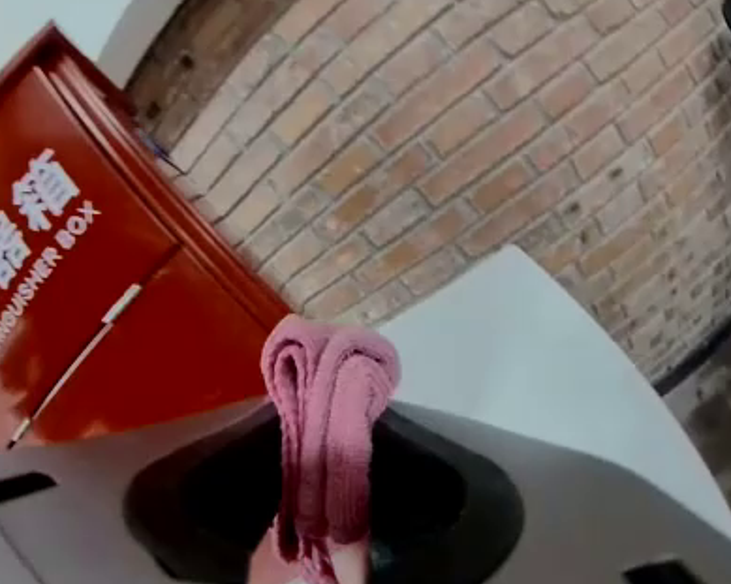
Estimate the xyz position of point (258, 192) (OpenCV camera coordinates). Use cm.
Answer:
(-19.4, -18.0, 47.0)

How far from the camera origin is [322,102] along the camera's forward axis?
0.391 meters

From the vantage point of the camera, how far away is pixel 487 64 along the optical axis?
348 millimetres

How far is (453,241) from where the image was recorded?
19.47 inches

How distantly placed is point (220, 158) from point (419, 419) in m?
0.533

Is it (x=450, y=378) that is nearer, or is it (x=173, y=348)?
(x=173, y=348)

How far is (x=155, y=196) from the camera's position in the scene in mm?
141

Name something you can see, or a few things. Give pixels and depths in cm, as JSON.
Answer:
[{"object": "folded pink cloth", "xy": [329, 412], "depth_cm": 8.6}]

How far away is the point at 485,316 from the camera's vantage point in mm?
408

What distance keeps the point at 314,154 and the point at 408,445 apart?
0.459 metres

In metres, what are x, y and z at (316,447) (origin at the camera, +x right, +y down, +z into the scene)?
(-0.014, 0.050, 0.084)

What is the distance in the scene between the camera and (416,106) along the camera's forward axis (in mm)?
388

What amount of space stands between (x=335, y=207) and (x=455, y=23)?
14.27 inches

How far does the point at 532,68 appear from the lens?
344mm

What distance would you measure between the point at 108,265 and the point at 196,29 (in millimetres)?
496

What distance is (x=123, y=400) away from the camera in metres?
0.154

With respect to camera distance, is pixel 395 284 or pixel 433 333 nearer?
pixel 433 333

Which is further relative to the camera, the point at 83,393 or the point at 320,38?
the point at 320,38
